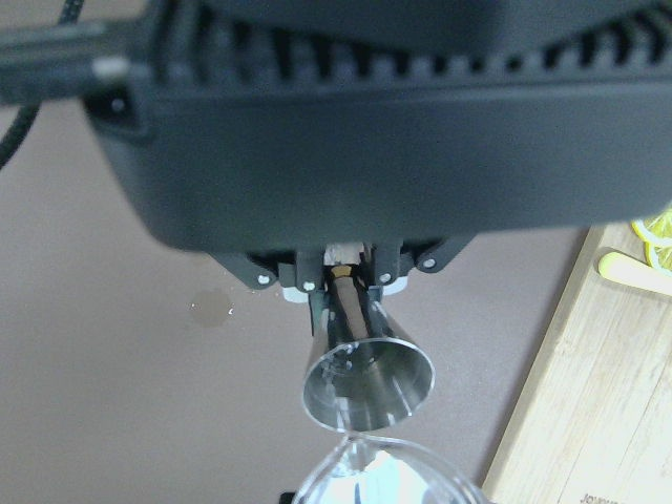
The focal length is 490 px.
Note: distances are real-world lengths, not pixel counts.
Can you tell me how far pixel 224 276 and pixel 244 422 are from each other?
0.117m

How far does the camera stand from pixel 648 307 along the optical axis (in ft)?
1.318

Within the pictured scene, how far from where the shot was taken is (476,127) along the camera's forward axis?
62 mm

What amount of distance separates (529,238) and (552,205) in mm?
345

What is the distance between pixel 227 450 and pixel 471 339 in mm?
214

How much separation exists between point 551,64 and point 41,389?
39.3cm

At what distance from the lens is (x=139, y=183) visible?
0.066 meters

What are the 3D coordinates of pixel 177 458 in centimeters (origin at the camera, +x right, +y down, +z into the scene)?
(-12.2, 15.9, 37.2)

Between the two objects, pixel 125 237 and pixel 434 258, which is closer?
pixel 434 258

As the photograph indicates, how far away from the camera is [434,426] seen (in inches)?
15.97

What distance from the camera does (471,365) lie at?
0.403 metres

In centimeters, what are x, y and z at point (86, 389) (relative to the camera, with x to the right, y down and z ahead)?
(-18.2, 10.1, 35.2)

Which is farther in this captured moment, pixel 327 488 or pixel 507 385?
pixel 507 385

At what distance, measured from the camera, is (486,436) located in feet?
1.363

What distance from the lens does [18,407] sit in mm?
346

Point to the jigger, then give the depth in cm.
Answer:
[366, 382], 20.5 cm

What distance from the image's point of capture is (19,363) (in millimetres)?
342

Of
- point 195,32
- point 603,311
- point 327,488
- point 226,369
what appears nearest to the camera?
point 195,32
